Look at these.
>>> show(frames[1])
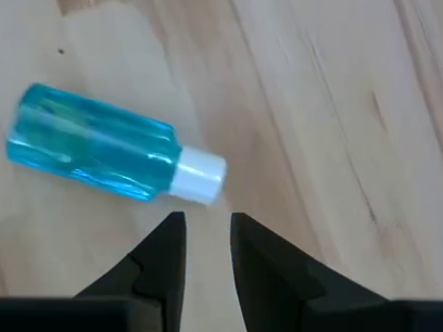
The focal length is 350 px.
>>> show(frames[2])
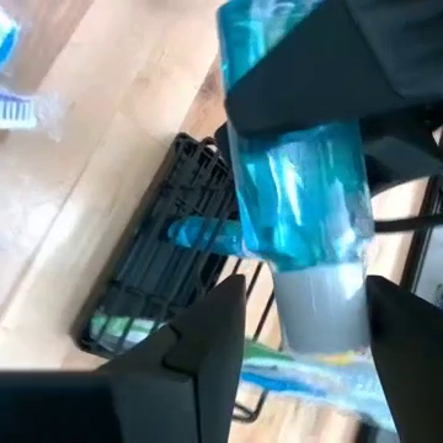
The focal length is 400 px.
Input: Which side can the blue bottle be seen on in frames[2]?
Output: right
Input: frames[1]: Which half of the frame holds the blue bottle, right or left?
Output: left
